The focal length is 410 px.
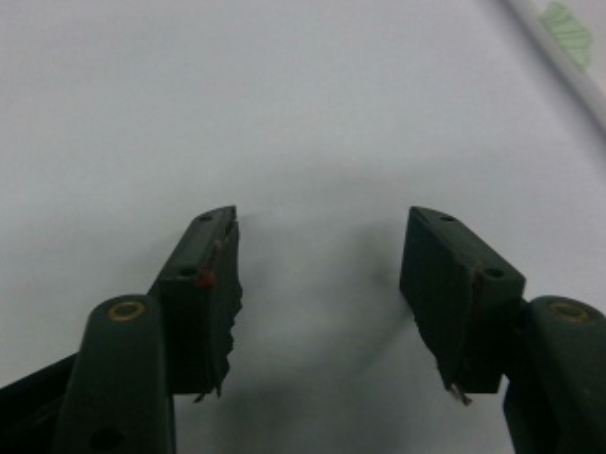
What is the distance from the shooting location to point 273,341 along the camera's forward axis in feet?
0.368

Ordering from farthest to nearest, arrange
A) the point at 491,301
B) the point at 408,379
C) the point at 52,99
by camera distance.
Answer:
the point at 52,99 → the point at 408,379 → the point at 491,301

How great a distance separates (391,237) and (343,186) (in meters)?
0.022

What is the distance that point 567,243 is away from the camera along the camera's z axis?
123 mm

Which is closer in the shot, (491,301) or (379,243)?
(491,301)

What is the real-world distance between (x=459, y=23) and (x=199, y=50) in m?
0.097

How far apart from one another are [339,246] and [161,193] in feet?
0.191

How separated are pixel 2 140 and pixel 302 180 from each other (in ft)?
0.349

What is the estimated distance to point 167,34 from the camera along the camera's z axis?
152 mm

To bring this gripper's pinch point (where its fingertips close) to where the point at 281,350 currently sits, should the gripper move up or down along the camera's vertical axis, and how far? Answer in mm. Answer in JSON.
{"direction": "down", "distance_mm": 27}

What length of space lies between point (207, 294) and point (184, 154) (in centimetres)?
7.5

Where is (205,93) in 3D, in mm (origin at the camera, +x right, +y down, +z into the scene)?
(-34, -47, 142)

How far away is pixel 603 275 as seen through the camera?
119 millimetres

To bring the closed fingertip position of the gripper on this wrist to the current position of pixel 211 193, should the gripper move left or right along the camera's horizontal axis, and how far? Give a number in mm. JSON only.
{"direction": "left", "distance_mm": 34}

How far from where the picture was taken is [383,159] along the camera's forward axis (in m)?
0.133

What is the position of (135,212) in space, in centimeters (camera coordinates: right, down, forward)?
(-5.3, -0.4, 12.6)

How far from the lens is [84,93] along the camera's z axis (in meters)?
0.144

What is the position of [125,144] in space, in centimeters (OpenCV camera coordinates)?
(-6.0, -2.8, 13.5)

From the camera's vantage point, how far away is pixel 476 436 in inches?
4.13

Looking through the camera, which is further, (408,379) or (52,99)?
(52,99)

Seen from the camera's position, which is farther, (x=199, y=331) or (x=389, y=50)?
(x=389, y=50)

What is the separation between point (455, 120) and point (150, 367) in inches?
4.86

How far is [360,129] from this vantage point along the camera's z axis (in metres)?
0.137

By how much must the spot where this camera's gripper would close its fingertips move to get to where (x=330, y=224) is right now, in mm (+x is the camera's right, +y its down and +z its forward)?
(3, -7, 12)

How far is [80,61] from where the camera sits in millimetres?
150

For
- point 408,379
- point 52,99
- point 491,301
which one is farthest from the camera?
point 52,99

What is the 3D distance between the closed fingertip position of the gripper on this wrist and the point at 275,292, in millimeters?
18
